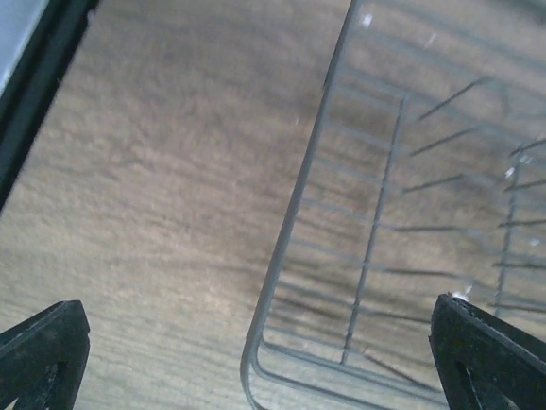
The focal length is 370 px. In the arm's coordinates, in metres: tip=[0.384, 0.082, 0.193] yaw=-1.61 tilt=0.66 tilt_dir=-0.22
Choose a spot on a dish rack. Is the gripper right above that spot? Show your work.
Dish rack: pixel (424, 196)
Spot straight below the gripper: (224, 287)
Gap right in the image ≈ 0.162 m
Gap up in the image ≈ 0.069 m
Image right, in the arm's axes = (cos(yaw), sin(yaw)) = (cos(-1.61), sin(-1.61)) = (-0.039, -0.999)
Image up, in the arm's axes = (-sin(yaw), cos(yaw)) = (0.999, -0.039)
Move = gap right × image right + gap up × image up = 0.162 × (-0.039, -0.999) + 0.069 × (0.999, -0.039) = (0.063, -0.165) m
Target = tip + move = (0.384, 0.082) + (0.063, -0.165) = (0.447, -0.083) m
Distance to move = √(0.063² + (-0.165)²) = 0.177 m
Lined up (within 0.02 m)? 0.177 ≥ 0.02, so no
